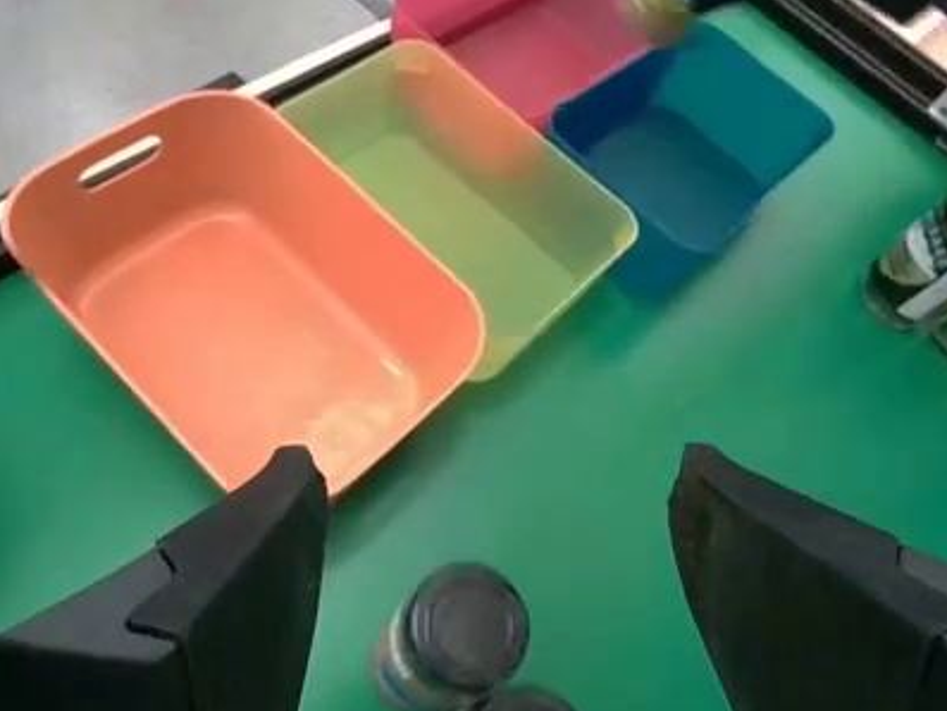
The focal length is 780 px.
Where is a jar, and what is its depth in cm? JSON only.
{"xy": [452, 645], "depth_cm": 27.0}
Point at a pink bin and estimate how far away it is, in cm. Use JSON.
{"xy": [516, 10], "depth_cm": 59.3}
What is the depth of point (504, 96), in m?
0.550
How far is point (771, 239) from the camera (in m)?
0.545
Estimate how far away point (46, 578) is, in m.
0.346
